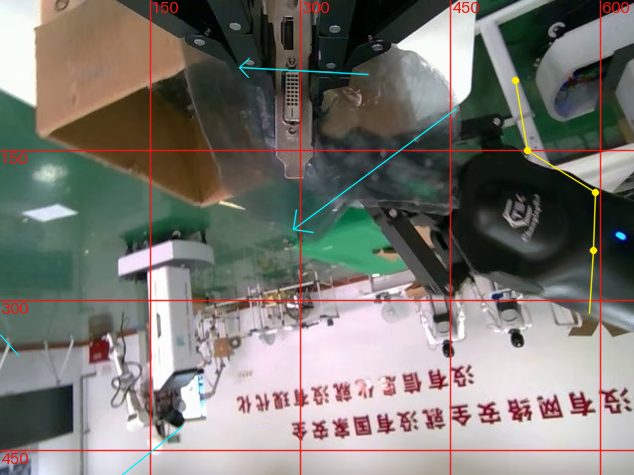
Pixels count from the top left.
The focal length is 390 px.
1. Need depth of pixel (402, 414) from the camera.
5.32 meters.
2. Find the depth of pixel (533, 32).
1.57 meters.
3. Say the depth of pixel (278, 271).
5.19 meters.
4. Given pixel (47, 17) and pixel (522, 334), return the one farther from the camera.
Pixel (522, 334).
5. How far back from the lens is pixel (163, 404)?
2.97 meters.
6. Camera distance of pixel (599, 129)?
2.63 meters.
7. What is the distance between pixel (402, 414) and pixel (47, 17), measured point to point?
5.82 meters.
